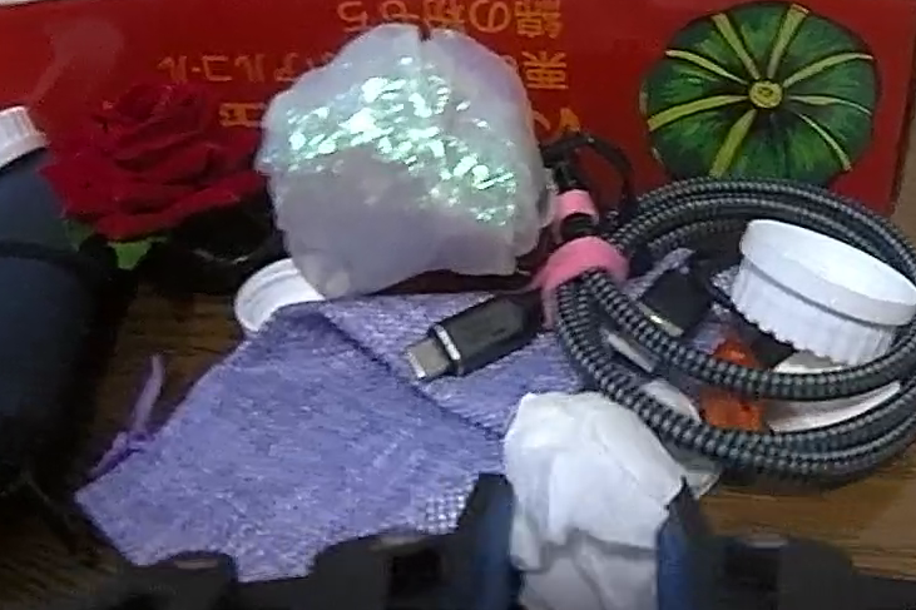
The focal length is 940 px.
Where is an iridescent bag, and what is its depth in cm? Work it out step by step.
Location: (405, 162)
Endpoints: (263, 176), (535, 137)
Span in the image = √((535 − 263)² + (176 − 137)²) = 275 px
Real span ≈ 5.7 cm
Depth = focal length × real span ÷ span in the image = 940 × 5.7 ÷ 275 = 19.5 cm
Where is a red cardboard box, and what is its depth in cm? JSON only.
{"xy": [600, 73], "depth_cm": 22.9}
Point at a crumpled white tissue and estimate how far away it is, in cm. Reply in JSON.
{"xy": [593, 475], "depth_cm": 12.2}
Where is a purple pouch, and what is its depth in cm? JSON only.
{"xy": [315, 436], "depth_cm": 19.0}
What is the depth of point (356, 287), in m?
0.20
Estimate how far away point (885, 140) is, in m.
0.23
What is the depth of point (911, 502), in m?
0.18
